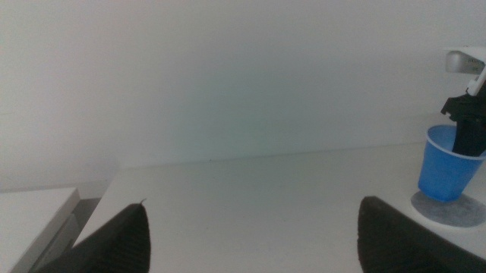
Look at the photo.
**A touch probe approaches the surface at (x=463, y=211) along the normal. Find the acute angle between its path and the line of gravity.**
2°

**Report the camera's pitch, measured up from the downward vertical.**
69°

